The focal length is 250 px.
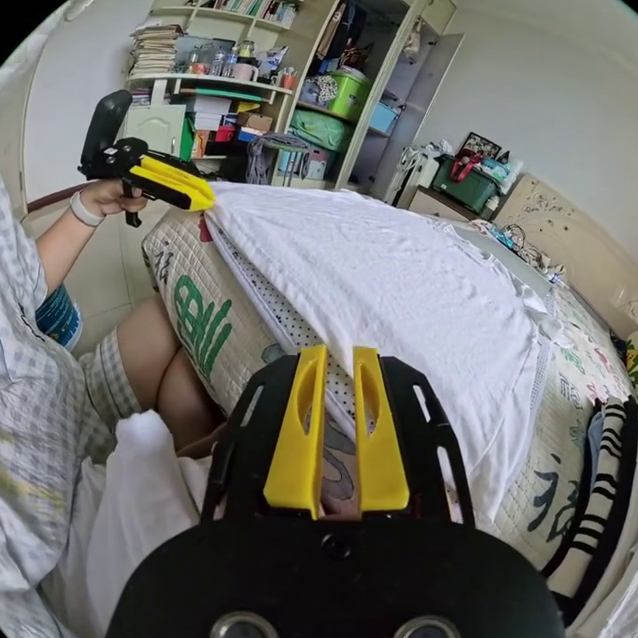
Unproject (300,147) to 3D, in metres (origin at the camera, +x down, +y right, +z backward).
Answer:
(-1.512, -0.184, -1.977)

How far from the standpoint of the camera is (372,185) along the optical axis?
3519 millimetres

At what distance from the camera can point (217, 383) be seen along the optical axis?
16.34 inches

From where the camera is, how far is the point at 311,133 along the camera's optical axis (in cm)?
254.1

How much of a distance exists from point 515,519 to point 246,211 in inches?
24.31

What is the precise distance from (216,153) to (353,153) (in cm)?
161.5

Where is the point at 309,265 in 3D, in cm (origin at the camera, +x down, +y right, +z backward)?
(-7.9, -1.5, -37.1)

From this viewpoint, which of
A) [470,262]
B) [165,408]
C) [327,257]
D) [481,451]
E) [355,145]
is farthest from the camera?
[355,145]

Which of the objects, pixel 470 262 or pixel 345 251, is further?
pixel 470 262

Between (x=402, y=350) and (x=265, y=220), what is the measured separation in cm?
32.8

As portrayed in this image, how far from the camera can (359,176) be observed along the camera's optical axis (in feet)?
11.668

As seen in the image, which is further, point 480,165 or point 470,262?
point 480,165

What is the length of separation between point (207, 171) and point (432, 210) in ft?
8.315

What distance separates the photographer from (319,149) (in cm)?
276.0

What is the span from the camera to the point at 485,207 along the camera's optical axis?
232.2 centimetres

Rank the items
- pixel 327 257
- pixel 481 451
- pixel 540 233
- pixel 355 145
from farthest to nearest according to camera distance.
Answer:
1. pixel 355 145
2. pixel 540 233
3. pixel 327 257
4. pixel 481 451

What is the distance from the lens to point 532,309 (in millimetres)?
560

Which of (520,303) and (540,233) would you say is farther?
(540,233)

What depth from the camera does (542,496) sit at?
0.187 meters

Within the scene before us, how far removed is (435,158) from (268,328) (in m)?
3.032

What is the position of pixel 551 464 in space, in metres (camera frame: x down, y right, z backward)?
(0.199, 0.339, -0.226)

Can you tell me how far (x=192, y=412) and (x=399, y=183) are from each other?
2.973 meters

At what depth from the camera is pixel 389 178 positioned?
317.6 cm
